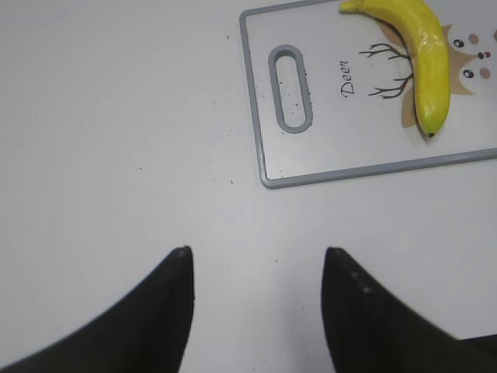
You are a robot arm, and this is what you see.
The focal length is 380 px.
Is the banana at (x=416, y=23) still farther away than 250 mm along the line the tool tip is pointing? yep
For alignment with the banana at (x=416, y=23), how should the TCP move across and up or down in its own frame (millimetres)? right 173 and up 80
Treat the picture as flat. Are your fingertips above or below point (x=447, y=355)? above
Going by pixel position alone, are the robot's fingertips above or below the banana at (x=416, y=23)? below
